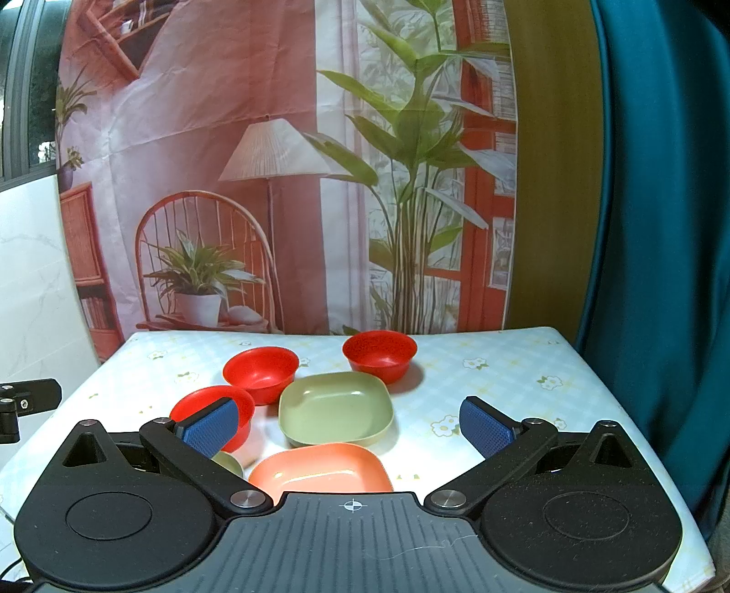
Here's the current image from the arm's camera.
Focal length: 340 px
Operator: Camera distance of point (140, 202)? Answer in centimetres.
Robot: 70.5 cm.
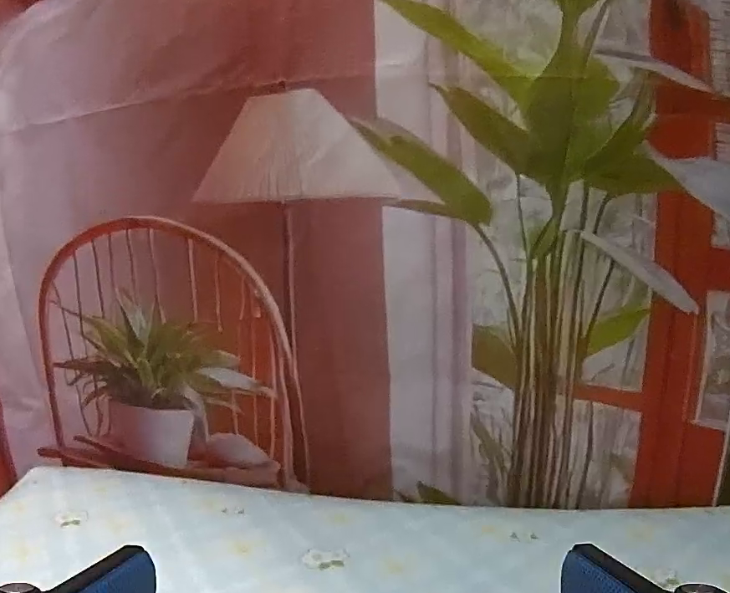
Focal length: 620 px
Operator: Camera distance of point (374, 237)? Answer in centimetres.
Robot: 66.9 cm.
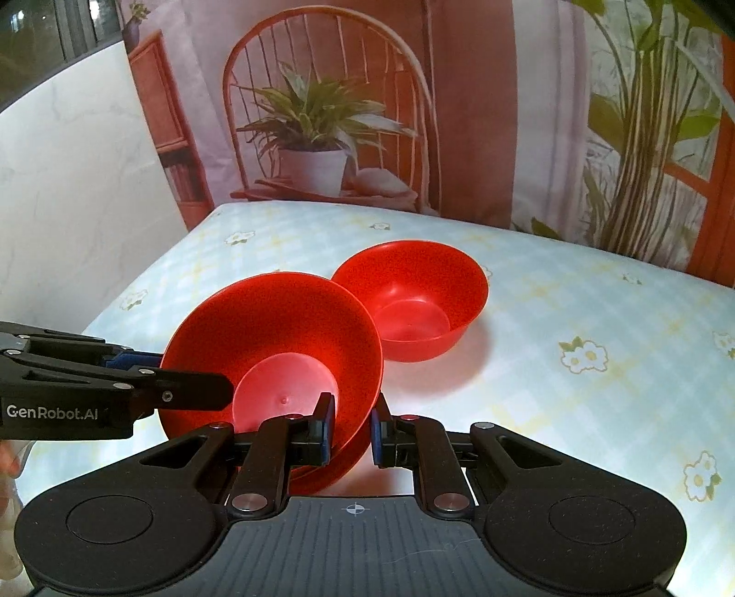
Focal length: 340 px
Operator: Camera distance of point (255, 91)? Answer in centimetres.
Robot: 48.9 cm.
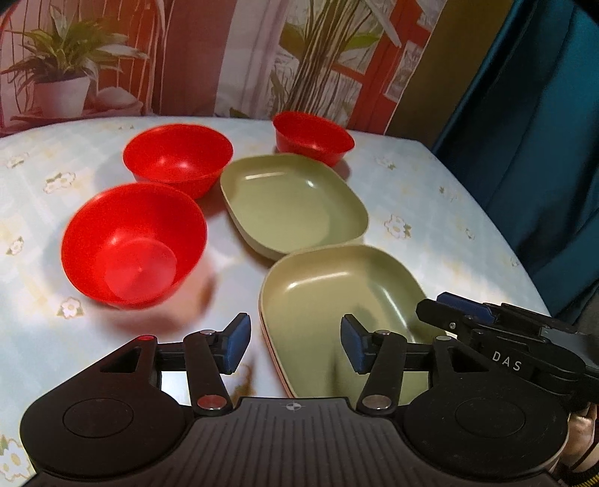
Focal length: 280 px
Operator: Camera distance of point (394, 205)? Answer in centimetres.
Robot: 36.1 cm.
